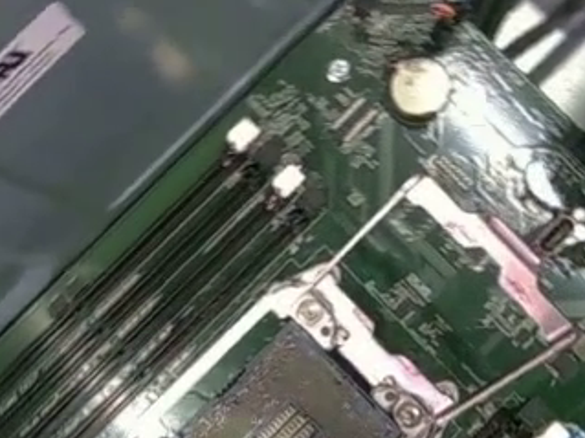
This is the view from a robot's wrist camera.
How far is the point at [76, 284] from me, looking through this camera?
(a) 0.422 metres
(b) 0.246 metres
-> b
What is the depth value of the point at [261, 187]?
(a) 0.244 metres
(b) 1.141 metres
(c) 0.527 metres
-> a
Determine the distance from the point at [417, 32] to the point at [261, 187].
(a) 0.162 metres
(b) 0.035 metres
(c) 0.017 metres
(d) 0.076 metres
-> d
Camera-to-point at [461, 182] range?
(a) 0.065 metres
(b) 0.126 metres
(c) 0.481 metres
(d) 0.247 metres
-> d
